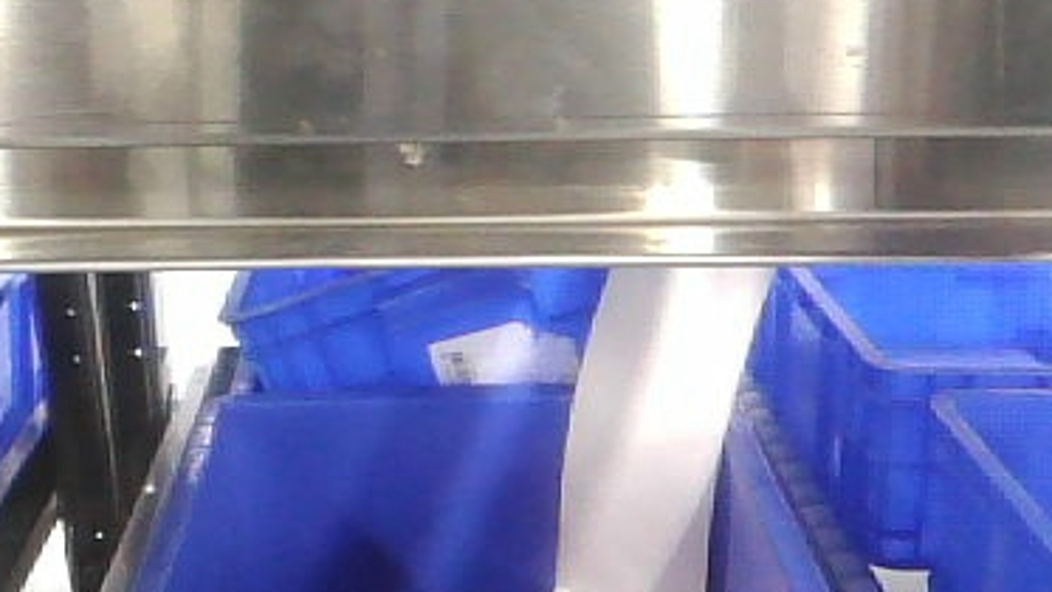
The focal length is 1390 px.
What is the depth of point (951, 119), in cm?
31.6
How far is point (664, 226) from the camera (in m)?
0.350
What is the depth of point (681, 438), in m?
0.878
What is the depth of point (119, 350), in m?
1.276
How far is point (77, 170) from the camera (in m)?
0.349
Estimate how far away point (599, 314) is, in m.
0.935
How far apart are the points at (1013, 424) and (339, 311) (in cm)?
46.5
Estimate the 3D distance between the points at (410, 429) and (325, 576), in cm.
12.7
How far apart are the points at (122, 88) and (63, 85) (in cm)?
1.3
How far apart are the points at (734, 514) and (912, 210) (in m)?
0.551
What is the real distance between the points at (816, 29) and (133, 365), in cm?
105.9
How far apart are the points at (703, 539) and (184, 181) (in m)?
0.619
